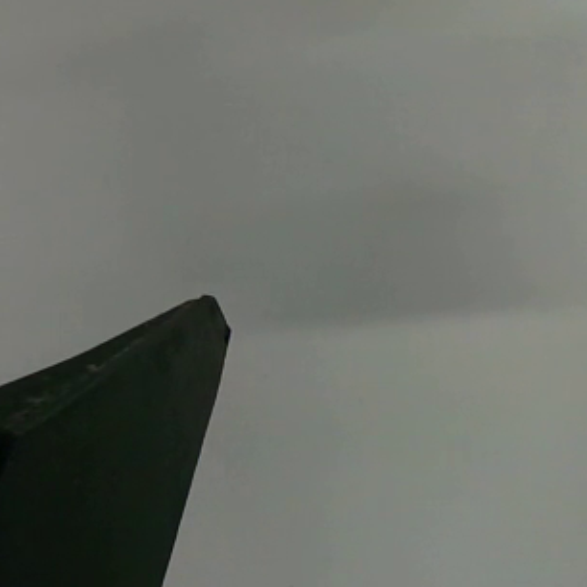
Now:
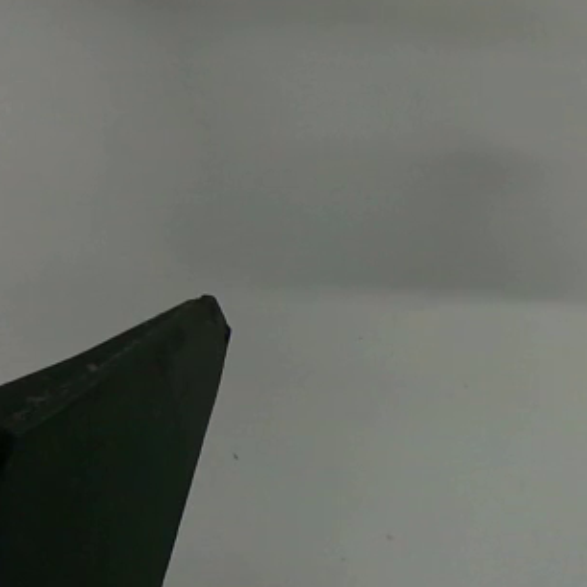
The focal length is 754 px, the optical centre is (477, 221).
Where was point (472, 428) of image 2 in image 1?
[376, 436]
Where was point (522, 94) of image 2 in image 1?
[357, 142]
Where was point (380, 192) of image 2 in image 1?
[260, 240]
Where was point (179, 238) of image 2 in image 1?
[99, 306]
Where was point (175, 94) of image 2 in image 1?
[79, 183]
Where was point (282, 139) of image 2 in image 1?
[172, 207]
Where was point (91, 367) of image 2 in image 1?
on the gripper
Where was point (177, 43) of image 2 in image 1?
[74, 140]
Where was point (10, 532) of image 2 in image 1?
on the gripper
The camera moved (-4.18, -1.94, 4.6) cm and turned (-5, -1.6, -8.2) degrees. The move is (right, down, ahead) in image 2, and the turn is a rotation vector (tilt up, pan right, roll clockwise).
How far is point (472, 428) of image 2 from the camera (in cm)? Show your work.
Same point in image 1: (376, 436)
Lens distortion: small
Without the rotation = (376, 436) rotated by (5, 1.6, 8.2) degrees = (375, 351)
Disparity in x = 375 - 472 = -97 px
Pixels from centre = 375 - 477 = -102 px
Depth = (focal length * move right - pixels from centre * move ahead) / disparity = (754 * (-4.18) - (-102) * 4.6) / (-97) = (-3151.72 - (-469.2)) / (-97) = -2682.52 / (-97) = 27.7 cm
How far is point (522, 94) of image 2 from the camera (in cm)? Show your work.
Same point in image 1: (357, 142)
Lens distortion: small
Without the rotation = (357, 142) rotated by (5, 1.6, 8.2) degrees = (394, 60)
Disparity in x = 394 - 522 = -128 px
Pixels from centre = 394 - 477 = -83 px
Depth = (focal length * move right - pixels from centre * move ahead) / disparity = (754 * (-4.18) - (-83) * 4.6) / (-128) = (-3151.72 - (-381.8)) / (-128) = -2769.92 / (-128) = 21.6 cm
